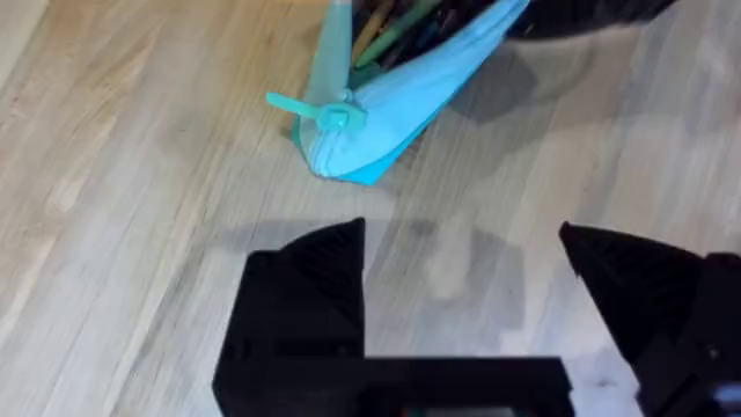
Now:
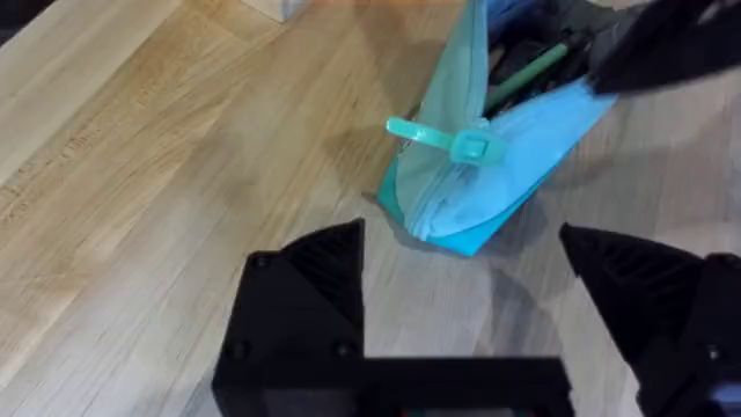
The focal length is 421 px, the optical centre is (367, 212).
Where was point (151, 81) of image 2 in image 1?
[73, 31]
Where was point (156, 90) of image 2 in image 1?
[80, 41]
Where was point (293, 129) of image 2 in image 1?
[213, 71]
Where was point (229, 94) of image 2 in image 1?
[149, 38]
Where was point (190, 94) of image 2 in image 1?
[112, 42]
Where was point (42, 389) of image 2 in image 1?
[48, 308]
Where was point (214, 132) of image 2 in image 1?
[141, 81]
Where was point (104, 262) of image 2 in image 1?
[71, 209]
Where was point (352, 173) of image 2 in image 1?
[270, 112]
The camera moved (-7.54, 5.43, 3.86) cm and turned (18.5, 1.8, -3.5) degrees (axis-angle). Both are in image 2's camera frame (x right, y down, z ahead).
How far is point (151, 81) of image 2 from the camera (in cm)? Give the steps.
Match in image 1: (73, 31)
Lens distortion: small
Corrected for the turn = (73, 31) rotated by (-18.5, -1.8, 3.5) degrees = (86, 158)
Shift in y = 158 - 81 = 77 px
Pixels from centre = 158 - 212 = -54 px
Depth = (focal length × move down - pixels from centre × move ahead) / shift = (421 × 5.43 - (-54) × 3.86) / 77 = (2286.03 - (-208.44)) / 77 = 2494.47 / 77 = 32.4 cm
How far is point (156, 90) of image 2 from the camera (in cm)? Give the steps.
Match in image 1: (80, 41)
Lens distortion: small
Corrected for the turn = (80, 41) rotated by (-18.5, -1.8, 3.5) degrees = (90, 167)
Shift in y = 167 - 90 = 77 px
Pixels from centre = 167 - 212 = -45 px
Depth = (focal length × move down - pixels from centre × move ahead) / shift = (421 × 5.43 - (-45) × 3.86) / 77 = (2286.03 - (-173.7)) / 77 = 2459.73 / 77 = 31.9 cm
